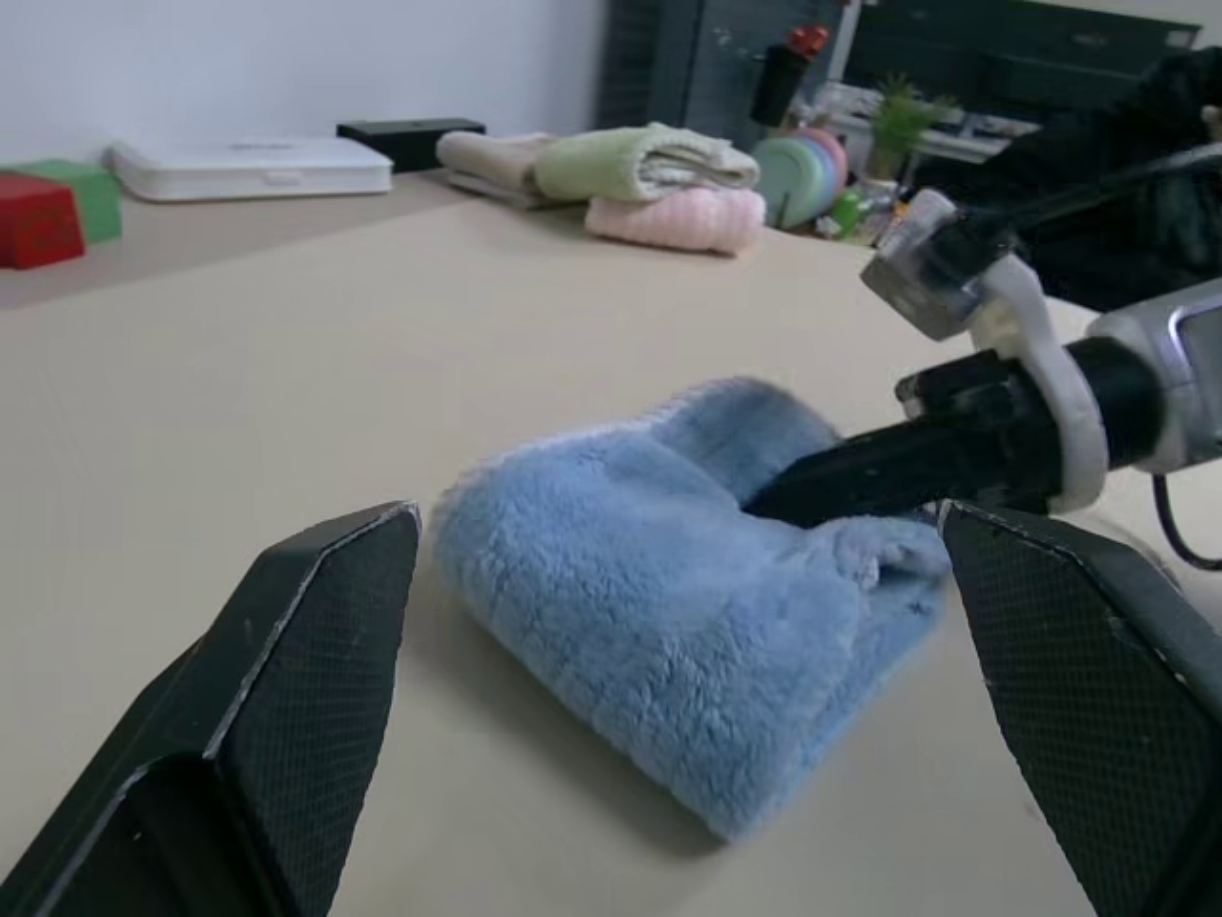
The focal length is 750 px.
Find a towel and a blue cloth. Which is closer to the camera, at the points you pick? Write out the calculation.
Towel: pixel (625, 163), depth ≈ 57.5 cm
Blue cloth: pixel (718, 639), depth ≈ 17.5 cm
Depths: 17.5 < 57.5
Closer to the camera: blue cloth
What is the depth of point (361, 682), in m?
0.08
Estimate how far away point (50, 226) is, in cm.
41.3
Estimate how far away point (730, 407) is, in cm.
27.2
